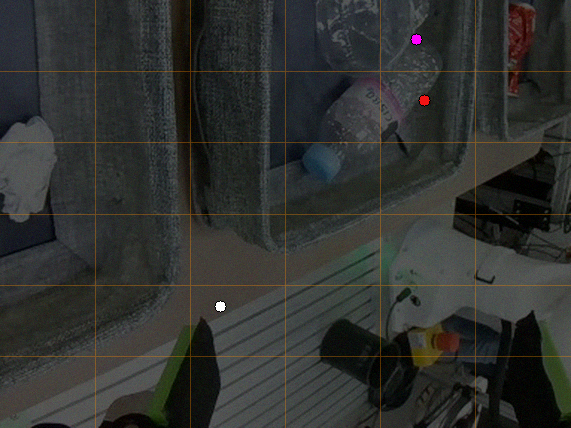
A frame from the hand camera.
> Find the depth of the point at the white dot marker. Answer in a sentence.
The camera sees the point at the white dot marker at a depth of 17.9 inches.
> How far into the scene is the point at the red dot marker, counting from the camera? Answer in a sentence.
The depth of the point at the red dot marker is 21.0 inches.
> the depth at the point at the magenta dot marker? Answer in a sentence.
The range from the camera to the point at the magenta dot marker is 19.3 inches.
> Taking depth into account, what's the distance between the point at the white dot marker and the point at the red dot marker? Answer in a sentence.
Going straight from the point at the white dot marker to the point at the red dot marker covers 11.3 inches.
